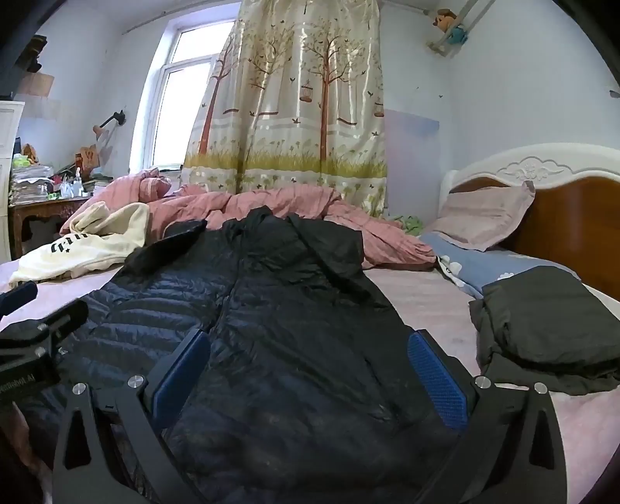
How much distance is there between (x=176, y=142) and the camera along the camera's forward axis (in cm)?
142.0

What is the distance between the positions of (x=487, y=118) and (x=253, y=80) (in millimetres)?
1399

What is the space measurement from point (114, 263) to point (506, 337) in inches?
32.77

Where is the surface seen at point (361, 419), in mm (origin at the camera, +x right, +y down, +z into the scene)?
(39, 118, 147)

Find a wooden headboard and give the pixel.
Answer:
[574,233]

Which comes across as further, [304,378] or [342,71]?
[342,71]

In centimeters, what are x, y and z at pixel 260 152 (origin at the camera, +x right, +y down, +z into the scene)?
(-26.7, -59.4, 118.1)

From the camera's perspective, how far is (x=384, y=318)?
0.339 m

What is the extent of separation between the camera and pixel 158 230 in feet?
2.165

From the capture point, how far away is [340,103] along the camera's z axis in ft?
3.727

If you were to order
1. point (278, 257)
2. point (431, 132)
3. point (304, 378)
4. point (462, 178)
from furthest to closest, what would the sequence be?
1. point (431, 132)
2. point (462, 178)
3. point (278, 257)
4. point (304, 378)

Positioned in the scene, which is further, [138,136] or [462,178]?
[138,136]

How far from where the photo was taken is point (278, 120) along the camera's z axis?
1.117 m

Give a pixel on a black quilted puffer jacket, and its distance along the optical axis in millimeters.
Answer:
(279,318), 309 millimeters

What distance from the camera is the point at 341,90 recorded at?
1.122 metres

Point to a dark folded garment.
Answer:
[546,330]

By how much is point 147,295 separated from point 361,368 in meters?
0.340

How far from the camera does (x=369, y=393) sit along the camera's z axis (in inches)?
6.92

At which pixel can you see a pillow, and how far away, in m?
[484,217], 0.687 m

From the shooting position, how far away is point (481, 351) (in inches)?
9.27

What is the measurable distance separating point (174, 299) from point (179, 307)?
0.035 metres
